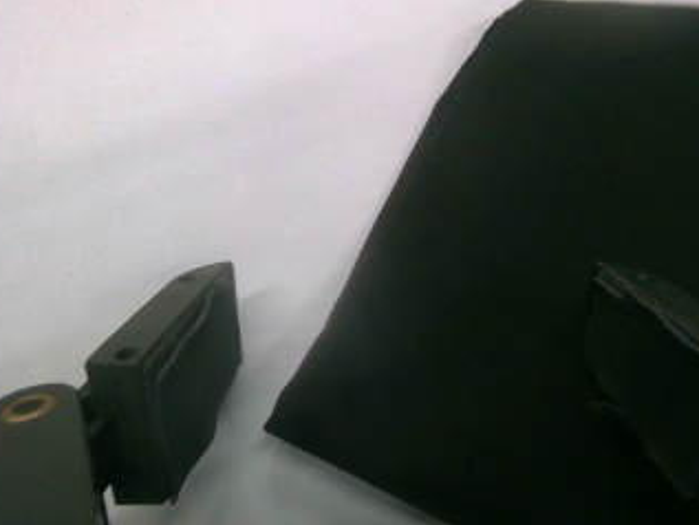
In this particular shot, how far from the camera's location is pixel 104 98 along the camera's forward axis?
0.13m

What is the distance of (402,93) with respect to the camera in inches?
5.55

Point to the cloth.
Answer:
[614, 219]

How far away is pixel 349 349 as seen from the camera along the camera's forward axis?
0.09m

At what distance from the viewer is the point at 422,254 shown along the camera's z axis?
0.332 feet

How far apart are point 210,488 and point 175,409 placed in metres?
0.03

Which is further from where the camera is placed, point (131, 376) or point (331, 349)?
point (331, 349)

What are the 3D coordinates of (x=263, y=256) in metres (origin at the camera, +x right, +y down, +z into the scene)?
(-0.020, -0.001, 0.115)

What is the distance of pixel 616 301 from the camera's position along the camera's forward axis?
0.279ft

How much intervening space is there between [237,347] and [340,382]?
2.7 centimetres

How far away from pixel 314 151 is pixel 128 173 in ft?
0.16

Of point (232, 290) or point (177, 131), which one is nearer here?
point (232, 290)

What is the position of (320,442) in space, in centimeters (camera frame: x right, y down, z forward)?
(-0.5, 3.3, 8.9)

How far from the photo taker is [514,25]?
0.16 metres

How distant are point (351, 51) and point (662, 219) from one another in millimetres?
99

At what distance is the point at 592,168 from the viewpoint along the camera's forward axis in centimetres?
12.2

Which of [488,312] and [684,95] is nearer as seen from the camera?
[488,312]

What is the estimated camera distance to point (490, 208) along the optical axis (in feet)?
0.36
